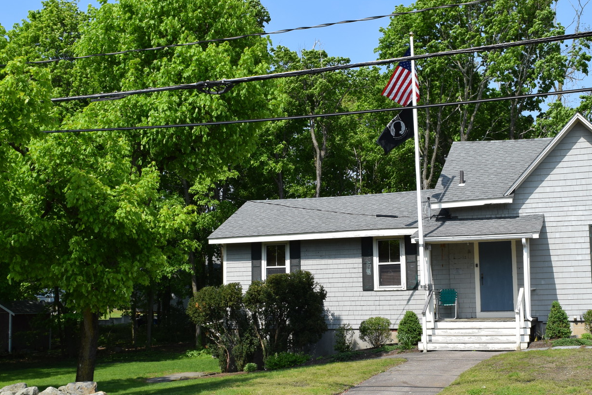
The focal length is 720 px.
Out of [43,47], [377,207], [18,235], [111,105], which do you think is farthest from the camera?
[43,47]

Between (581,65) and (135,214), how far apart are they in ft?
101

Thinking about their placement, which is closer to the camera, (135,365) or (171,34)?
(171,34)

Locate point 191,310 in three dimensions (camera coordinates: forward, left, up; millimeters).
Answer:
(20109, 2873, -3111)

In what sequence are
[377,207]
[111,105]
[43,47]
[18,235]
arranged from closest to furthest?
[18,235] → [111,105] → [377,207] → [43,47]

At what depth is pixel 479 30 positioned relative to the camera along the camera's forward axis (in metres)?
36.3

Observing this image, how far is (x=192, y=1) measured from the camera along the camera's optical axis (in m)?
21.0

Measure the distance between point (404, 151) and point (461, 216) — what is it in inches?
741

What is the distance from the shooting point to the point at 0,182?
1356 centimetres

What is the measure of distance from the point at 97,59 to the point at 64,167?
8628mm

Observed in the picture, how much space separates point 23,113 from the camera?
14.0 m

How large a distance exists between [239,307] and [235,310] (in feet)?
0.43

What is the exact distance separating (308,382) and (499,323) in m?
6.84

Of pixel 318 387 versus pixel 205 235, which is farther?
pixel 205 235

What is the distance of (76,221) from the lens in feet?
48.2

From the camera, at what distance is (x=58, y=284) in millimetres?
14648

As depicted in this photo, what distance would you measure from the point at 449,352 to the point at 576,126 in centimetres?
742

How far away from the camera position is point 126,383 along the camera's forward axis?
20.2m

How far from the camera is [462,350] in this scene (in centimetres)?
1929

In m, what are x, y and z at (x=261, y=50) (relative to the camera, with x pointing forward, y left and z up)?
(23.63, 1.09, 4.76)

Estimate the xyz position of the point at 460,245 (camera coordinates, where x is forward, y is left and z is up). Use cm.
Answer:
(2177, -501, -145)

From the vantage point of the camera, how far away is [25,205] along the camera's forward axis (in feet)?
45.1

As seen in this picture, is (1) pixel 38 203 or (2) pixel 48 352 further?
(2) pixel 48 352
